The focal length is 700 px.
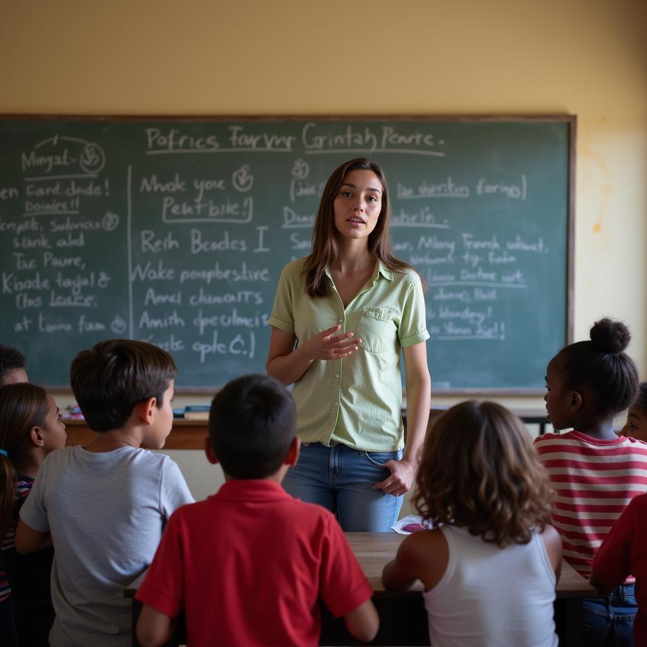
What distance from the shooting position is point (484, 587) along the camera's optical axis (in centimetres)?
124

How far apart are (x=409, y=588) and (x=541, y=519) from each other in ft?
0.91

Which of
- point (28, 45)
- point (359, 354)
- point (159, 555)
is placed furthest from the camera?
point (28, 45)

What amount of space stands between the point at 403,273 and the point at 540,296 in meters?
2.09

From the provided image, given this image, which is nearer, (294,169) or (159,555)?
(159,555)

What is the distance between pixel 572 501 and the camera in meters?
1.56

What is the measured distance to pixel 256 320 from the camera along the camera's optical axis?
152 inches

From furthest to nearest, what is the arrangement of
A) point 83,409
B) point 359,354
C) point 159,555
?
point 359,354 > point 83,409 > point 159,555

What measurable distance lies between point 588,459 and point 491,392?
7.42 feet

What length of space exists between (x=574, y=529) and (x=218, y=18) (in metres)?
3.26

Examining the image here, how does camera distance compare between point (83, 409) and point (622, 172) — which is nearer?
point (83, 409)

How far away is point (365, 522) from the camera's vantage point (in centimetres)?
181

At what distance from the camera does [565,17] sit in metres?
3.78

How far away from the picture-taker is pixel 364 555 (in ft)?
4.91

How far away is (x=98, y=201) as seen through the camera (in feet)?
12.5

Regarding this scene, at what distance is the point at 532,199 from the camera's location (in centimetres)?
381

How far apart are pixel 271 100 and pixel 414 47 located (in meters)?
0.83

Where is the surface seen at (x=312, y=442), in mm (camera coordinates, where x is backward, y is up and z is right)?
(-1854, -316, -29)

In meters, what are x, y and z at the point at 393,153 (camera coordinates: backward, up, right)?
(-3.80, 0.92, 0.38)

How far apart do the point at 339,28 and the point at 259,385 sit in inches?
120

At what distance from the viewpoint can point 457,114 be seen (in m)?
3.80

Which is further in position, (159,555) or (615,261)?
(615,261)

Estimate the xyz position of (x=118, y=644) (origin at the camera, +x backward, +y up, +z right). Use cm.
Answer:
(-142, -65, -42)
